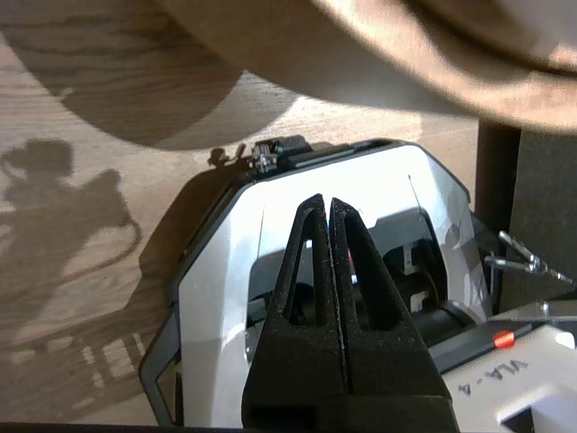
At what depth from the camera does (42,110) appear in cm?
61.4

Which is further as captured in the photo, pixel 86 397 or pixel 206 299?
pixel 86 397

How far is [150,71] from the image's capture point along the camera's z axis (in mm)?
649

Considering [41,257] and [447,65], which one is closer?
[447,65]

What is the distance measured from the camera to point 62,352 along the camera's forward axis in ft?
2.360

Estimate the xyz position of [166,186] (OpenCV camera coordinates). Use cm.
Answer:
(-21.7, -5.3, 69.9)

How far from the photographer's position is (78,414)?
2.521ft

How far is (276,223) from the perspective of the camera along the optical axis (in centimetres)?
48.2

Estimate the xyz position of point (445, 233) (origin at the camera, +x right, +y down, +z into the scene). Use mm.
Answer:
(236, 26, 584)

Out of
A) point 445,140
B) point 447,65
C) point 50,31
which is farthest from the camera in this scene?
point 445,140

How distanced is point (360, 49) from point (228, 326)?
451 millimetres

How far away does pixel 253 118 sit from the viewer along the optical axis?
721mm

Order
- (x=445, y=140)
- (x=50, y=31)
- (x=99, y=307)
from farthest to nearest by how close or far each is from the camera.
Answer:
(x=445, y=140) → (x=99, y=307) → (x=50, y=31)

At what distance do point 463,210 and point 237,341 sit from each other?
0.381 metres

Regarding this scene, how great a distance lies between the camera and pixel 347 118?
0.789 meters

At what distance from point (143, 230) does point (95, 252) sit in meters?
0.089

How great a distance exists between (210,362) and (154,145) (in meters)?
0.375

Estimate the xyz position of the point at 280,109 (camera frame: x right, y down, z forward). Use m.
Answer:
(-0.014, -0.202, 0.736)

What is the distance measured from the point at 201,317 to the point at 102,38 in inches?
18.16

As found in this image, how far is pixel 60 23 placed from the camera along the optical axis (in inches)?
23.40

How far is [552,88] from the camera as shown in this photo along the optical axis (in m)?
0.129

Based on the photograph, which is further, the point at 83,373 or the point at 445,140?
the point at 445,140

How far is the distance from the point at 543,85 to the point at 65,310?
30.64 inches
